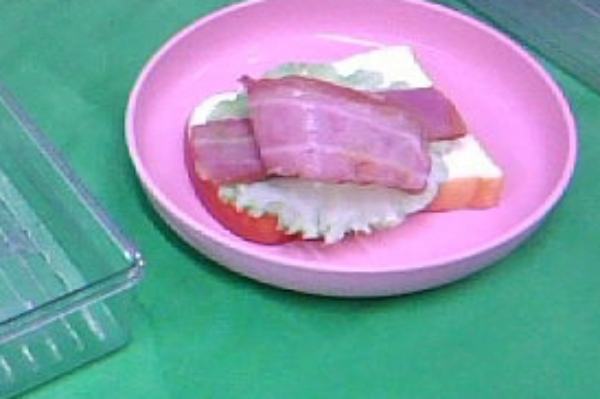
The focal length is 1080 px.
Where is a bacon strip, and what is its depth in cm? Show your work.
Pixel: (318, 130)
Opposite edges: (252, 122), (426, 141)
Apparent span = √((426 − 252)² + (141 − 122)²) = 175 px
True span ≈ 7.9 cm
Distance from the camera = focal length × true span / apparent span = 1080 × 7.9 / 175 = 48.8 cm
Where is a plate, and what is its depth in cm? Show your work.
Pixel: (506, 97)
Opposite edges: (128, 141), (577, 141)
Apparent span = 577 − 128 = 449 px
True span ≈ 20.8 cm
Distance from the camera = focal length × true span / apparent span = 1080 × 20.8 / 449 = 50.0 cm
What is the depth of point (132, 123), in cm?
51.5
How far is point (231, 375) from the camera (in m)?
0.453
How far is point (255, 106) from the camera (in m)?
0.478
